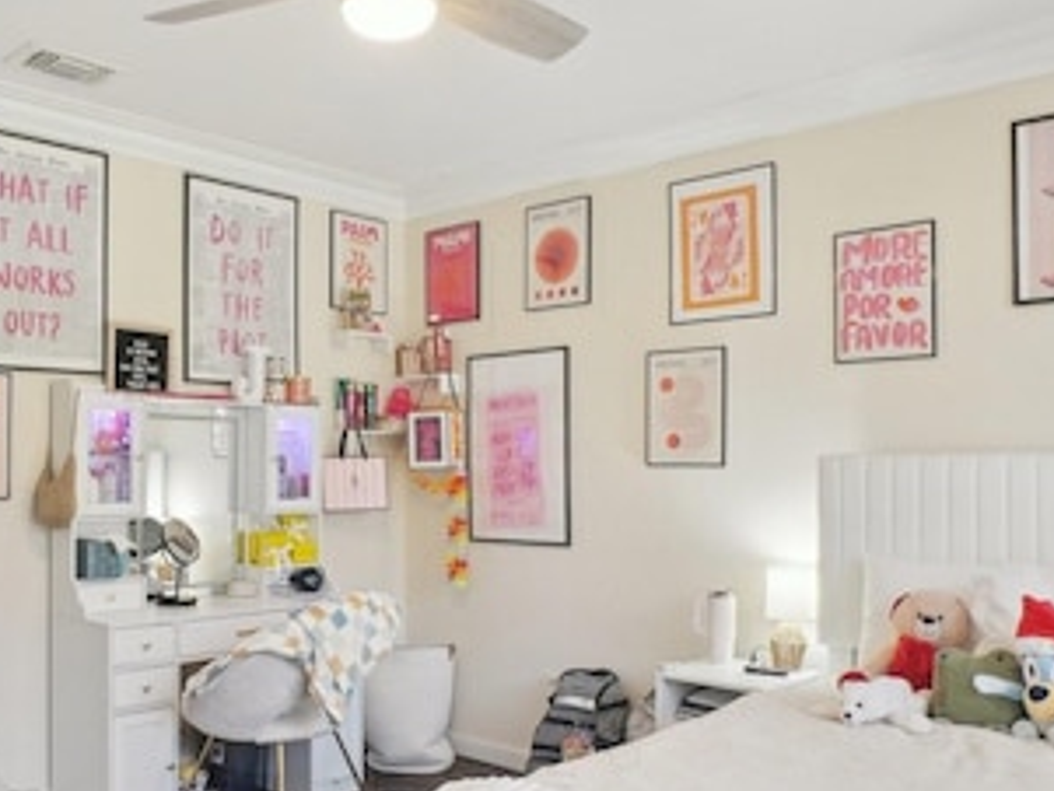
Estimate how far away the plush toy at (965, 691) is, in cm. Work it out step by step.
Edge pixels: (930, 697), (1022, 697)
Actual size ≈ 22.7 cm
Apparent size = 1022 - 930 = 92 px
Focal length ≈ 1050 px
Distance from the camera = focal length * actual size / apparent size = 1050 * 22.7 / 92 = 259.1 cm
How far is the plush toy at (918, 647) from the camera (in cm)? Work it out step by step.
Edge pixels: (957, 593), (912, 690)
Actual size ≈ 29.3 cm
Apparent size = sqrt((957 - 912)^2 + (690 - 593)^2) = 107 px
Distance from the camera = focal length * actual size / apparent size = 1050 * 29.3 / 107 = 287.5 cm
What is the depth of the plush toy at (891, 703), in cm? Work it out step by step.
Edge pixels: (839, 696), (928, 706)
Actual size ≈ 22.2 cm
Apparent size = sqrt((928 - 839)^2 + (706 - 696)^2) = 90 px
Distance from the camera = focal length * actual size / apparent size = 1050 * 22.2 / 90 = 259.0 cm
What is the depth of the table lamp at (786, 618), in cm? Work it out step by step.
Edge pixels: (789, 564), (789, 673)
Actual size ≈ 37.1 cm
Apparent size = 673 - 564 = 109 px
Distance from the camera = focal length * actual size / apparent size = 1050 * 37.1 / 109 = 357.4 cm
